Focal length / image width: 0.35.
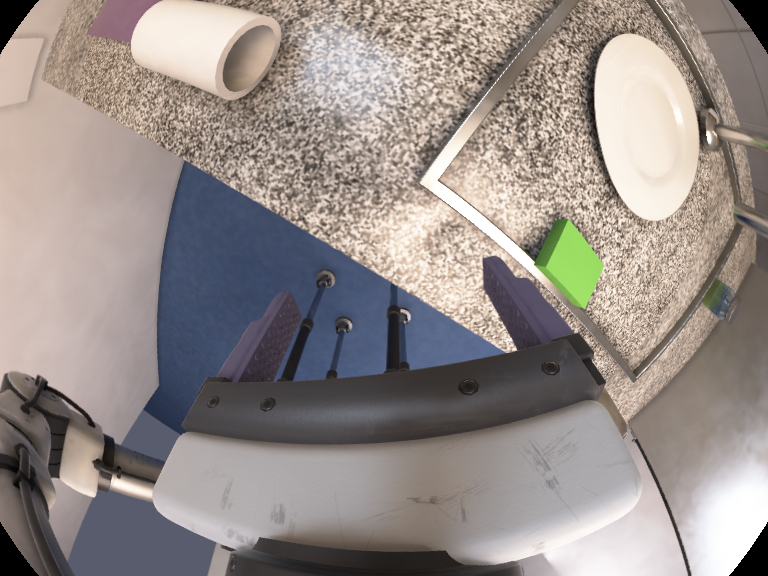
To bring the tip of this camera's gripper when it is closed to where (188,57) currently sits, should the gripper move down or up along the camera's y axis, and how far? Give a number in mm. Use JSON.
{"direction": "up", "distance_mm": 174}

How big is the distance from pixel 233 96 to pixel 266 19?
7.3 centimetres

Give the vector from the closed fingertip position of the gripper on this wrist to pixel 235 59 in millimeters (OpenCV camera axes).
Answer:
(-143, -218, 12)

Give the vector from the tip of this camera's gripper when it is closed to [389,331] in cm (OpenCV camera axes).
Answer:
(1.5, 13.2, 66.9)

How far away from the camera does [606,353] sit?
340 millimetres

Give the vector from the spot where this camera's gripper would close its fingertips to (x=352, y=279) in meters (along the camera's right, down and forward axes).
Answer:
(-0.154, -0.042, 1.156)

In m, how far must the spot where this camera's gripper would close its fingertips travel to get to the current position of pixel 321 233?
0.137

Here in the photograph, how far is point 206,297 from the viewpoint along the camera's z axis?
1388mm

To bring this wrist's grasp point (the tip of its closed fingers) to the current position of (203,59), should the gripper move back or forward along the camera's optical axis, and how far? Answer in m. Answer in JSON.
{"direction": "back", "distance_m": 0.039}

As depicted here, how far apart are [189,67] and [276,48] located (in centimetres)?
8.2

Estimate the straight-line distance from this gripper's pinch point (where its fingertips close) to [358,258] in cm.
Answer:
12.7

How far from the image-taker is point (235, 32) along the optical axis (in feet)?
0.350

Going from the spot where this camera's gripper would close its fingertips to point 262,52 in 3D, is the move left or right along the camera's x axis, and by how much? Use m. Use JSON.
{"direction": "left", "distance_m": 0.112}

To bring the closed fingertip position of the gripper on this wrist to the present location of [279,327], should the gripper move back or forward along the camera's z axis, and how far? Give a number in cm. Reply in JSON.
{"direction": "back", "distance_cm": 2.0}

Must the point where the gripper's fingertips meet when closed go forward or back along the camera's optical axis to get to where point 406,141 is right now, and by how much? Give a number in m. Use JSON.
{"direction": "forward", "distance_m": 0.064}

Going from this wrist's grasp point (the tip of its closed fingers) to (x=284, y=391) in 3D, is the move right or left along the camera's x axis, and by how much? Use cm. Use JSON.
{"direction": "left", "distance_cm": 2.8}

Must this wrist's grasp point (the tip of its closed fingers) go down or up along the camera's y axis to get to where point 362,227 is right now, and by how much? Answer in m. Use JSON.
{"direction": "up", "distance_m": 0.059}

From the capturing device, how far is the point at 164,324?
151.8 centimetres

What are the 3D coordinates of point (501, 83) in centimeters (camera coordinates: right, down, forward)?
(10.0, -17.5, 17.0)

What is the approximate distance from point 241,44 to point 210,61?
0.079m
